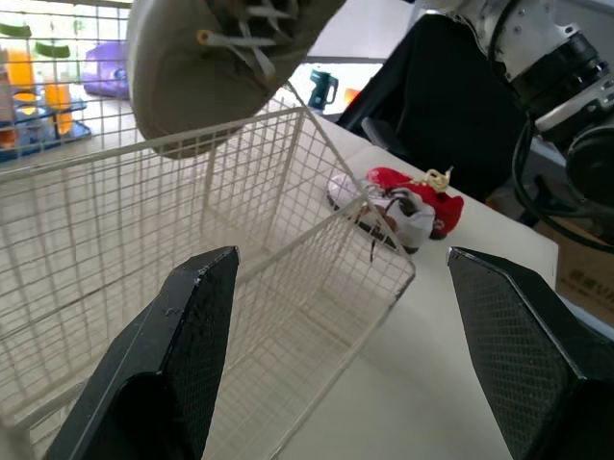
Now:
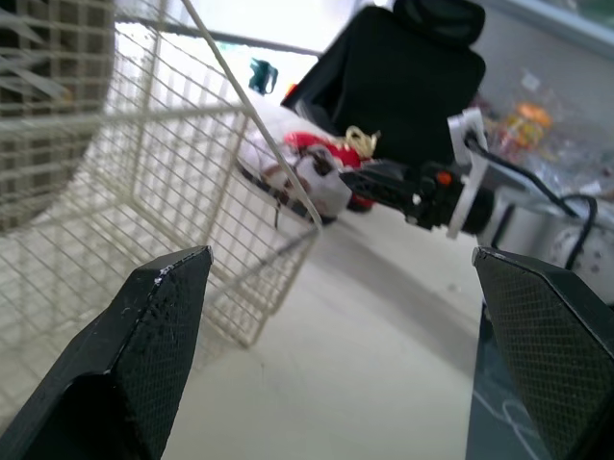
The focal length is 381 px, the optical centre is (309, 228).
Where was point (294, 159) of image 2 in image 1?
[383, 202]
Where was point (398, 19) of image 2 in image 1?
[458, 31]
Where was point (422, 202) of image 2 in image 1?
moved
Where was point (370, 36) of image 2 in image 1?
[431, 49]
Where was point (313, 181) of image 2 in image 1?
[399, 220]
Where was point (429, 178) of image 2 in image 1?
moved
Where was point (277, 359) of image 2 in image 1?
[392, 376]
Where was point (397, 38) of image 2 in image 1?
[458, 49]
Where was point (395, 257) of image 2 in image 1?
hidden
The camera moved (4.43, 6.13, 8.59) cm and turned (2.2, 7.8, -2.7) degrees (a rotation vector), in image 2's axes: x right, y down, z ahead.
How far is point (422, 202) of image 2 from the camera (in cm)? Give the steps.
Match in image 1: it moved, so can't triangulate
Depth ≈ 34.6 cm
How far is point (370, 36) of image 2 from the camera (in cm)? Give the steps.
Match in image 1: (431, 49)
Lens distortion: small
Without the rotation = (431, 49) rotated by (-2.2, -7.8, 2.7) degrees = (382, 77)
Disparity in y = 77 - 36 = 41 px
Pixels from centre = 77 - 228 = -151 px
Depth = (focal length · move down - pixels from centre · move ahead) / disparity = (381 · 6.13 - (-151) · 8.59) / 41 = (2335.53 - (-1297.09)) / 41 = 3632.62 / 41 = 88.6 cm
